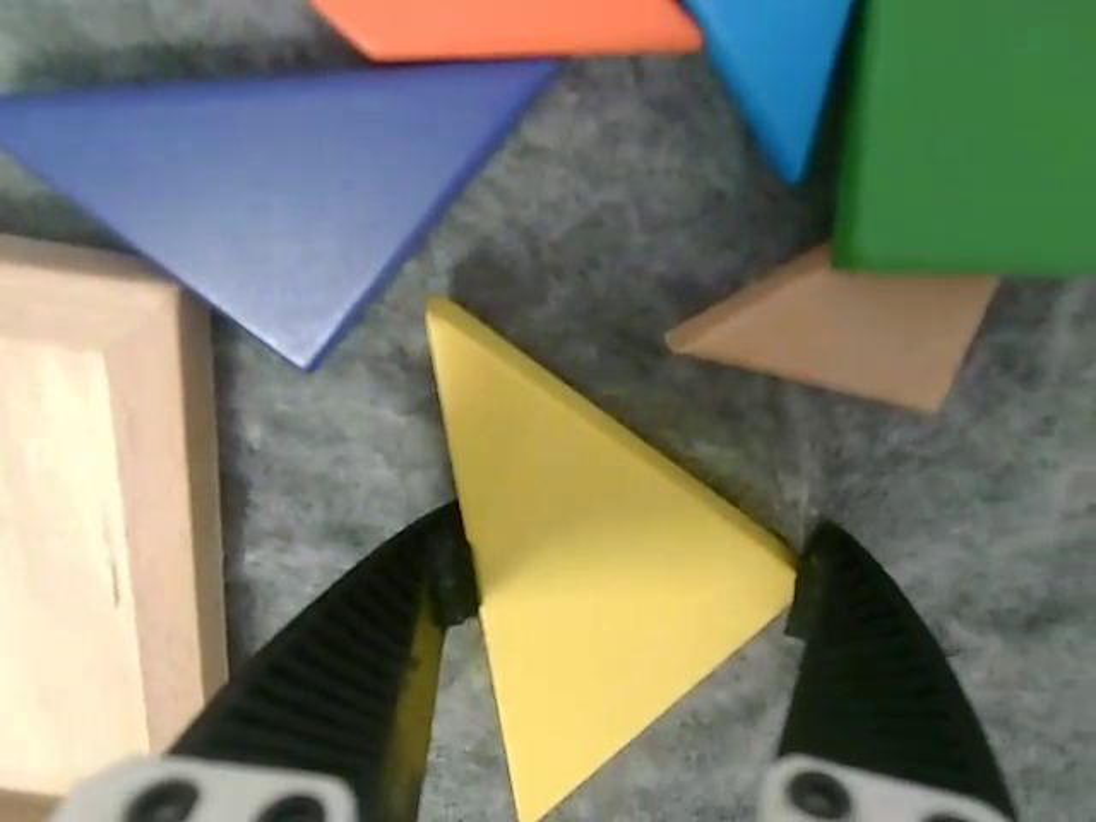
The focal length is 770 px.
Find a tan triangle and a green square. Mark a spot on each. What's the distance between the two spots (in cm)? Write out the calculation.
Tan triangle: at (848, 326), depth ≈ 9.3 cm
Green square: at (976, 129), depth ≈ 7.7 cm
Offset across the image ≈ 1.9 cm
Depth offset = 9.3 - 7.7 = 1.6 cm
Distance = √(offset across the image² + depth offset²) = √(1.9² + 1.6²) = 2.5 cm
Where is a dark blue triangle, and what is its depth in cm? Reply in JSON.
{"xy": [276, 173], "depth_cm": 8.8}
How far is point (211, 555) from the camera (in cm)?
11.6
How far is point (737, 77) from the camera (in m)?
0.082
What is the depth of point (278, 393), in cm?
11.0
